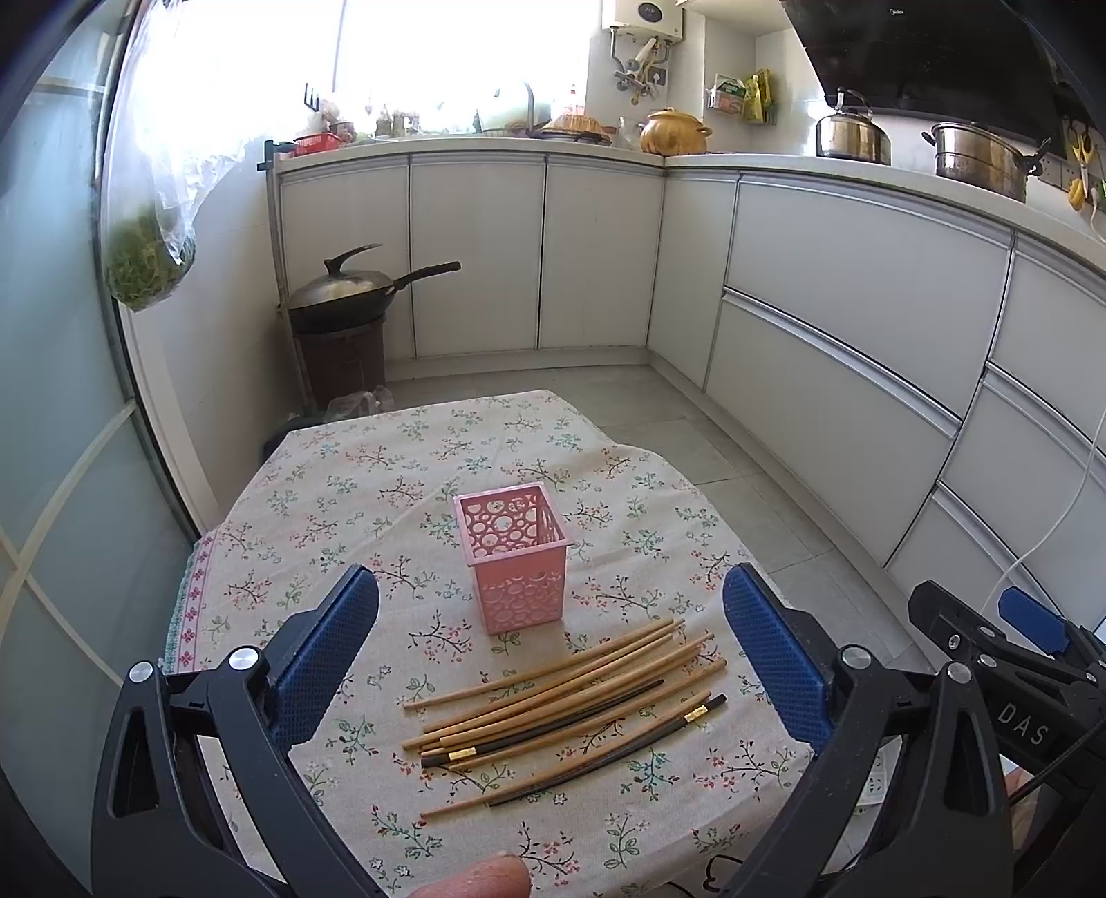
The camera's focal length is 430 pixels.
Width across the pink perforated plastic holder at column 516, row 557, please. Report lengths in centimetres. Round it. About 7 centimetres, judging by the image.
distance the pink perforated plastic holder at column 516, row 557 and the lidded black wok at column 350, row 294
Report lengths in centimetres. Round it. approx 84 centimetres
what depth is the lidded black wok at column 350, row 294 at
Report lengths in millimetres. About 855 millimetres from the camera.
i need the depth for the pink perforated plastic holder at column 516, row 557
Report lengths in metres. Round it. 0.29 metres.
